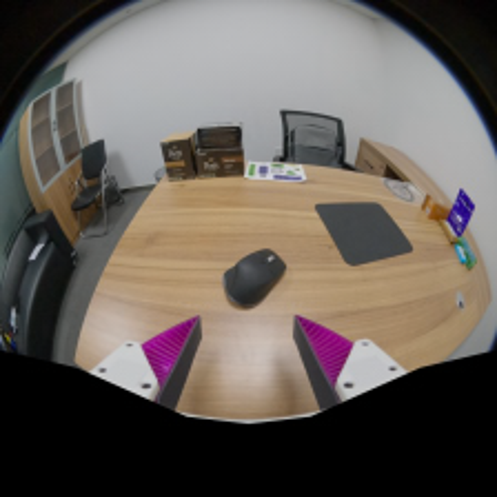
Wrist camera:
(1) To pick up the mouse seen at (x=245, y=282), how wide is it across, in inches?
Solution: 2.5 in
(2) The length of the mouse seen at (x=245, y=282) is what, in inches?
Solution: 4.3 in
(3) camera to the mouse seen at (x=245, y=282) distance pls
(Unit: inches)
Solution: 11.6 in
